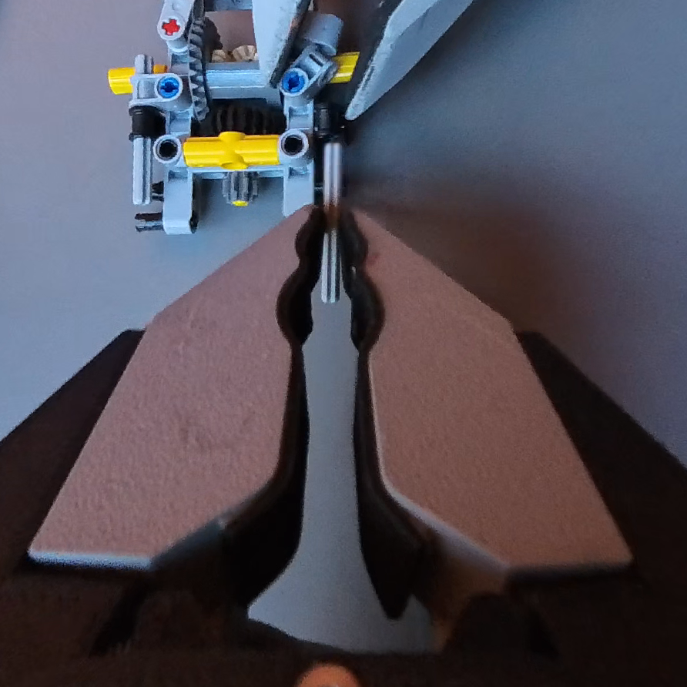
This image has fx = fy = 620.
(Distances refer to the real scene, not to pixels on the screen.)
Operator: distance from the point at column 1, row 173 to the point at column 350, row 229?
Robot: 12.1 cm
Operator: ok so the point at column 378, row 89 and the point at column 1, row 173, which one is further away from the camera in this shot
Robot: the point at column 1, row 173
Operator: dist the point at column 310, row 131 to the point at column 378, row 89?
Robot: 2.0 cm
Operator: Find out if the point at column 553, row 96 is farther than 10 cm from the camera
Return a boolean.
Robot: true
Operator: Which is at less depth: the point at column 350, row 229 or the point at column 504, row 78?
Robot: the point at column 350, row 229
